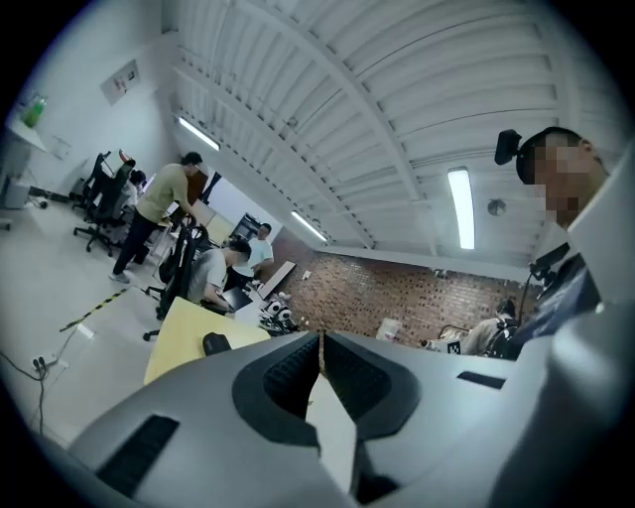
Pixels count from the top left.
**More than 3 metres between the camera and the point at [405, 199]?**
No

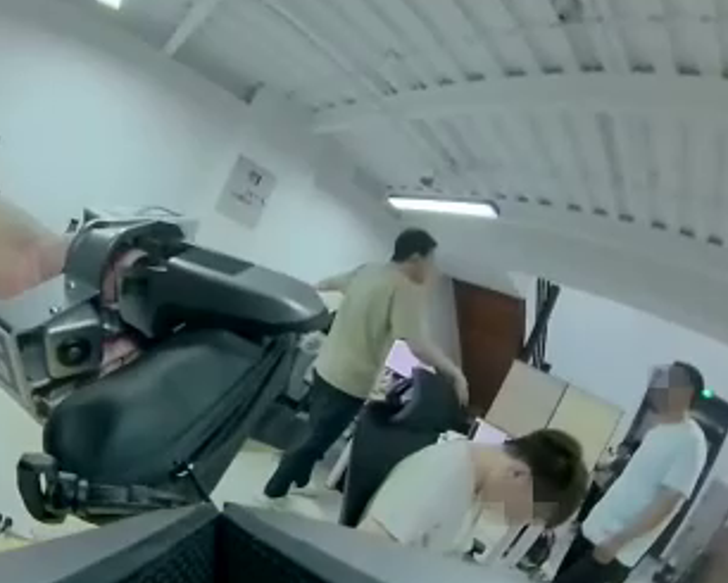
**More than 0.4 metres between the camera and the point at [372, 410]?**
Yes

